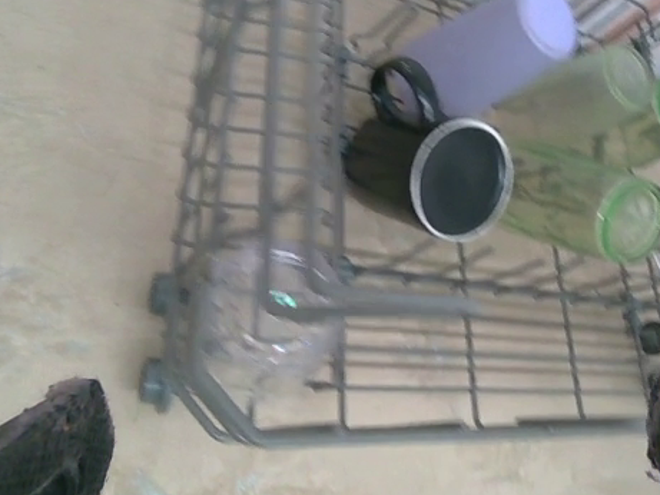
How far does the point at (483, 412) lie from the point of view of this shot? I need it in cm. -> approx. 45.2 cm
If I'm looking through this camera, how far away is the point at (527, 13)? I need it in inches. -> approx. 14.1 in
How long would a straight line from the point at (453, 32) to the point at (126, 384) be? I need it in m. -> approx. 0.330 m
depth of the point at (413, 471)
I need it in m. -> approx. 0.411 m
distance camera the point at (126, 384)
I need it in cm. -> approx. 35.1 cm
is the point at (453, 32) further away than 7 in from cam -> yep
